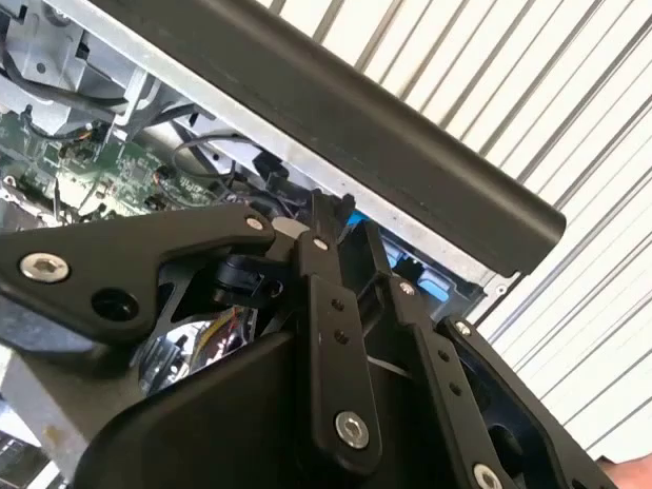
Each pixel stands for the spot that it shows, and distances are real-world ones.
direct distance the point at (54,398)–the point at (501,163) ... 331 mm
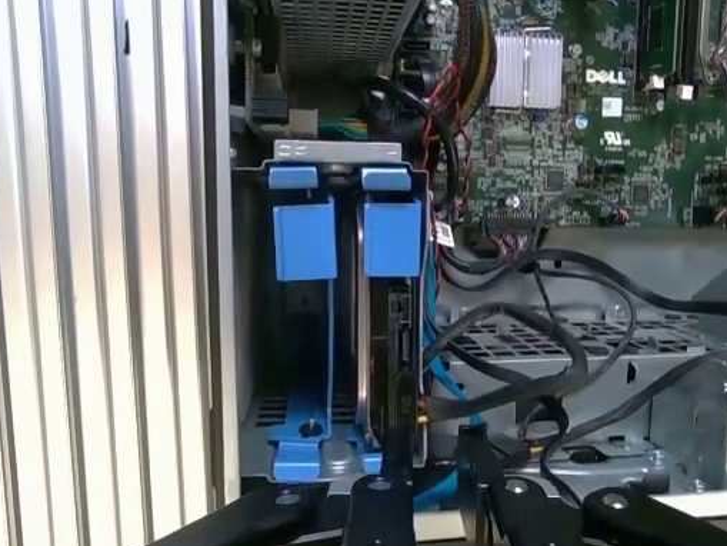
direct distance the point at (124,422)–the point at (397,500) ... 283 mm
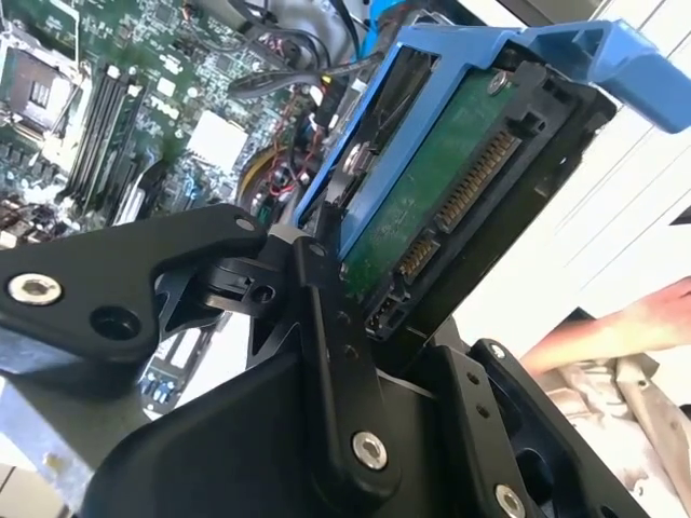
direct distance the point at (59,264)–the point at (212,462) ... 40 mm
